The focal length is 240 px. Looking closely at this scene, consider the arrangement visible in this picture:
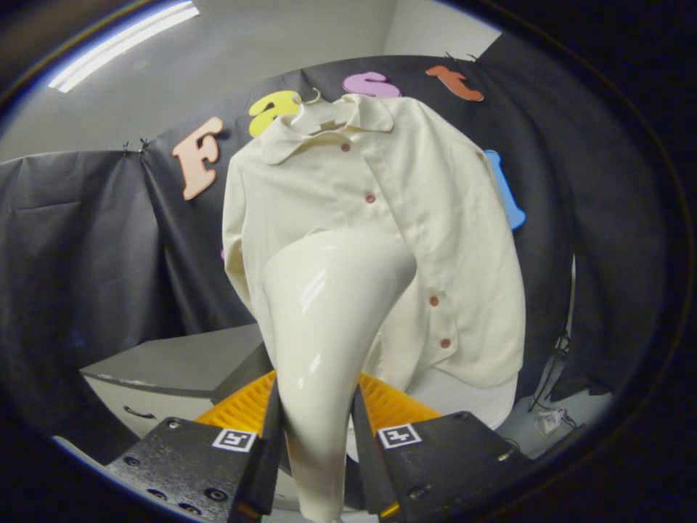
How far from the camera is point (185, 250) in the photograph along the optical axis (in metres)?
0.65

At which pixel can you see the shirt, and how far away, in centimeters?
(386, 217), 31.0 centimeters

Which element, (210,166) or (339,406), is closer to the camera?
(339,406)

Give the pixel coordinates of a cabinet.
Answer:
[176, 378]

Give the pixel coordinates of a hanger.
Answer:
[317, 104]

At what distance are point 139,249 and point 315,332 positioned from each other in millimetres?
834

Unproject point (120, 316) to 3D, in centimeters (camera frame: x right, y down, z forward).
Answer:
(-70.6, 19.2, 46.8)

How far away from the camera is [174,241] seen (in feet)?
2.11

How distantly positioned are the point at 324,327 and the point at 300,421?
0.185 ft

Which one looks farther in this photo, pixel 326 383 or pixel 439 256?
pixel 439 256

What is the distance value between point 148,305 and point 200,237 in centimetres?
32.1

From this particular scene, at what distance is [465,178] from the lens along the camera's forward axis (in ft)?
1.04

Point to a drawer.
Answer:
(139, 410)

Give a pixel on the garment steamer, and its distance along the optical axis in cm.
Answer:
(329,320), 10.8 cm

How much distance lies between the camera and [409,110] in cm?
32.9

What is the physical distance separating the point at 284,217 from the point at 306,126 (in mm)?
178

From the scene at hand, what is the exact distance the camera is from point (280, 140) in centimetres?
30.7

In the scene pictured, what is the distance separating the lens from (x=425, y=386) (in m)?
0.32

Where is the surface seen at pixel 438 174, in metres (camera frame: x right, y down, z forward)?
(0.136, -0.147, 0.316)

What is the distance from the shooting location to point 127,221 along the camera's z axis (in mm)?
567

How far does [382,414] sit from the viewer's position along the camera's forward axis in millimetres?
83

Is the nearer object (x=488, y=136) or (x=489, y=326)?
(x=489, y=326)
